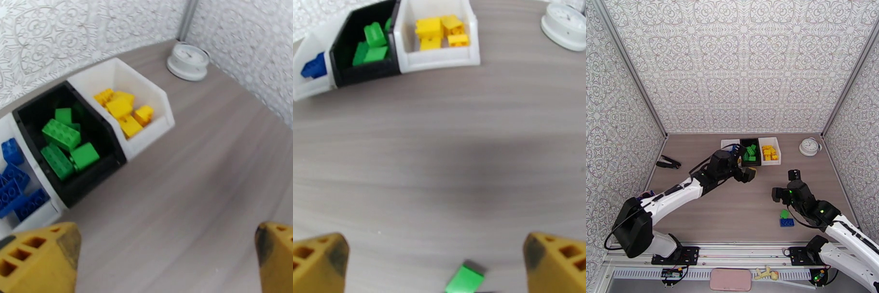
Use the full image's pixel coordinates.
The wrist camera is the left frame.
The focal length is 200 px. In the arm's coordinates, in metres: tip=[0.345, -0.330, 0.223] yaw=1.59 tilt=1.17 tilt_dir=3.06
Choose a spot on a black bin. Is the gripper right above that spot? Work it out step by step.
Black bin: at (92, 186)
Spot straight below the gripper: (133, 261)
Offset right in the image ≈ -0.069 m
Offset up in the image ≈ 0.101 m
Image right, in the arm's axes = (cos(yaw), sin(yaw)) = (cos(1.59), sin(1.59)) = (-0.019, 1.000)
Image up, in the arm's axes = (-sin(yaw), cos(yaw)) = (-1.000, -0.019)
Move = offset right × image right + offset up × image up = -0.069 × (-0.019, 1.000) + 0.101 × (-1.000, -0.019) = (-0.100, -0.071) m
New position = tip + move = (0.345, -0.330) + (-0.100, -0.071) = (0.245, -0.401) m
Length of the move = √((-0.100)² + (-0.071)²) = 0.123 m
Lined up (within 0.02 m)? 0.123 ≥ 0.02, so no
